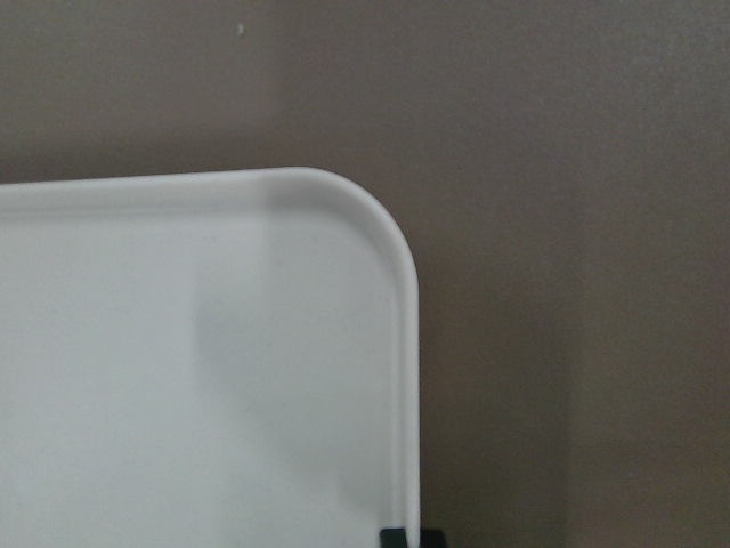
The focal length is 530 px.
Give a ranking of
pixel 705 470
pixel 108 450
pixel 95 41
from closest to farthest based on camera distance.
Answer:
pixel 705 470 → pixel 108 450 → pixel 95 41

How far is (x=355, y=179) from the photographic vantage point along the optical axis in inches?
7.06

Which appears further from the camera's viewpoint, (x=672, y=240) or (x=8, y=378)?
(x=8, y=378)

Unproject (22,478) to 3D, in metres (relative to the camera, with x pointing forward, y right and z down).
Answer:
(0.182, -0.119, 0.071)

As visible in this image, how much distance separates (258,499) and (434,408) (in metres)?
0.063

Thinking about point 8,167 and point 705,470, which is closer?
point 705,470

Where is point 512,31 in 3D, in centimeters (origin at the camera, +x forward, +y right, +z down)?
(16.3, 4.5, -7.4)

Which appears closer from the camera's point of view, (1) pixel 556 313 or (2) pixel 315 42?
(1) pixel 556 313

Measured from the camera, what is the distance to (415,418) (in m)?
0.158

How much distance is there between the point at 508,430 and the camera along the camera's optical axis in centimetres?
16.6

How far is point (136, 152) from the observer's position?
0.206 metres

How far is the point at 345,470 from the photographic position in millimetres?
163

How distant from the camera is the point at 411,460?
0.156m

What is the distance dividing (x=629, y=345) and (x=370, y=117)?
0.108 metres

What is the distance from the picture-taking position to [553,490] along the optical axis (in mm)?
163

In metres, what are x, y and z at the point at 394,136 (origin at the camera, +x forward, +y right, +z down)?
(0.175, 0.009, -0.045)

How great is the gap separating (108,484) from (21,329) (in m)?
0.063

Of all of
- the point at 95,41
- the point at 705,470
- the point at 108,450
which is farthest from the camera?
the point at 95,41

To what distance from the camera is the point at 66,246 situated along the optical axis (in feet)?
0.602

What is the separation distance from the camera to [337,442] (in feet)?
0.540

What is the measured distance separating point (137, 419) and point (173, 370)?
0.068ft

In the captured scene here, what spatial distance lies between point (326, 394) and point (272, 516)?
0.138 ft

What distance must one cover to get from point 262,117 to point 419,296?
8.5cm
